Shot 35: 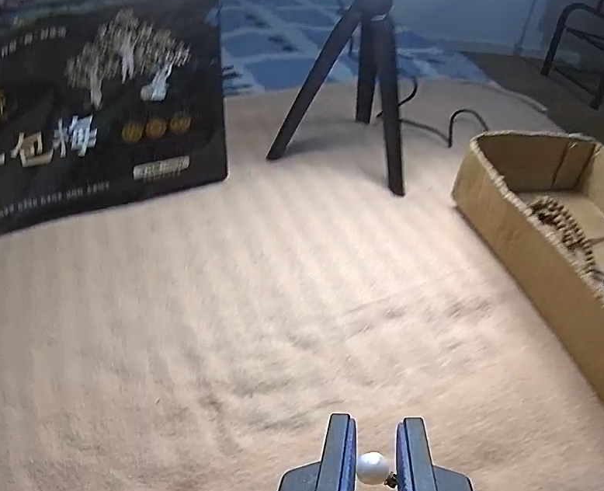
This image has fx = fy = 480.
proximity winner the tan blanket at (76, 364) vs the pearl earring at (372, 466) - The pearl earring.
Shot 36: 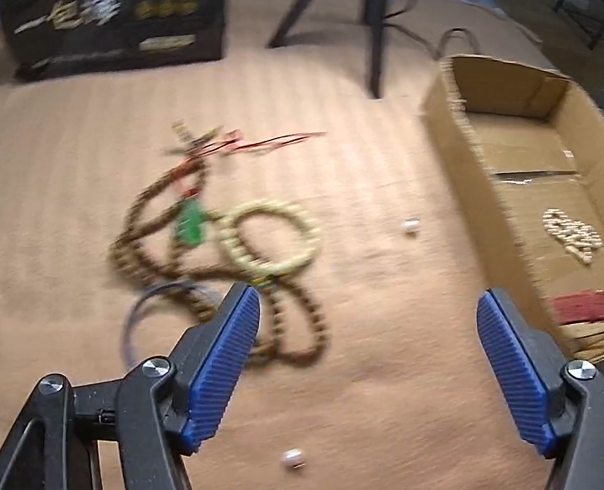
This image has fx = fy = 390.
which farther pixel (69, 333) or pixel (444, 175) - Pixel (444, 175).
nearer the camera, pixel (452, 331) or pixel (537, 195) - Pixel (452, 331).
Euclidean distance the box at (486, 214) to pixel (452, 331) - 8 centimetres.
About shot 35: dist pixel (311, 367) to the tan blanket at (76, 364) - 14 centimetres.
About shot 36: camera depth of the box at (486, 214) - 23 centimetres.
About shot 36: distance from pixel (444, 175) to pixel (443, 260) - 8 centimetres.
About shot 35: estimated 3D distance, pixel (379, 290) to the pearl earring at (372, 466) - 21 centimetres.
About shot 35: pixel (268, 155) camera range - 44 centimetres.
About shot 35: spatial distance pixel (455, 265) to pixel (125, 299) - 24 centimetres.
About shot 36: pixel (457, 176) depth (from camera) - 27 centimetres.
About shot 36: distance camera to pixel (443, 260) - 26 centimetres.
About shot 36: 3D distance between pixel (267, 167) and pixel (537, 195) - 23 centimetres.
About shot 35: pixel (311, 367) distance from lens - 27 centimetres.
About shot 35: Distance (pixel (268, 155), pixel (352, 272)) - 17 centimetres.
